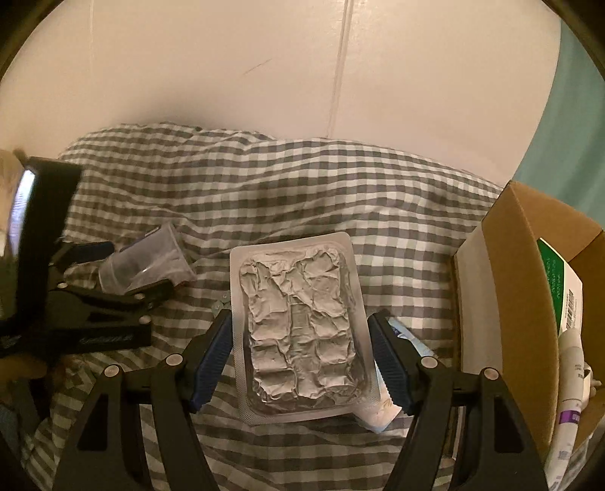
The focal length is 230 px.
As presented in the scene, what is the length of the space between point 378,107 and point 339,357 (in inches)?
11.11

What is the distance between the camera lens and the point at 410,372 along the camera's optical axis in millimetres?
68

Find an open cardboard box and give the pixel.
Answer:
[517, 287]

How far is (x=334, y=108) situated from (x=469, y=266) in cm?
23.8

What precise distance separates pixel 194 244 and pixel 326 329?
0.562 ft

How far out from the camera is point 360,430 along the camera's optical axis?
0.13 meters

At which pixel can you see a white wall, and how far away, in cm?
[264,68], 21.4 cm

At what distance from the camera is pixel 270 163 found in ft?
0.80

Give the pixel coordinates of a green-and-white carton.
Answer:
[559, 287]

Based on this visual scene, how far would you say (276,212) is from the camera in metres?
0.23

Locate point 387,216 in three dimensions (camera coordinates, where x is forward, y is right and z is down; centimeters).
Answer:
(21.5, 8.5, -3.6)

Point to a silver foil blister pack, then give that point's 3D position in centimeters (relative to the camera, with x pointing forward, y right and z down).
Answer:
(298, 332), at (10.4, -0.1, 3.7)

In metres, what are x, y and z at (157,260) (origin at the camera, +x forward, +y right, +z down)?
(0.185, -0.131, 0.005)

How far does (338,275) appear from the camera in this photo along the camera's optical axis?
118mm

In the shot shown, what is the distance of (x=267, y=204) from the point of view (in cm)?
22.9

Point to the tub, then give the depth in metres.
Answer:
[151, 261], 0.183 metres

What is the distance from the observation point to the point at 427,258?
0.20 metres

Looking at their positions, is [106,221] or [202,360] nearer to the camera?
[202,360]

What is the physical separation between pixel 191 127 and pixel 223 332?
0.984 feet

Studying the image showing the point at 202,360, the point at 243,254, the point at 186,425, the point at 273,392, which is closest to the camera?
the point at 186,425

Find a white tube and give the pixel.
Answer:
(571, 381)

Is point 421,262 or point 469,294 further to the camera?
point 421,262

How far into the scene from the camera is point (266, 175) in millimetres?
241
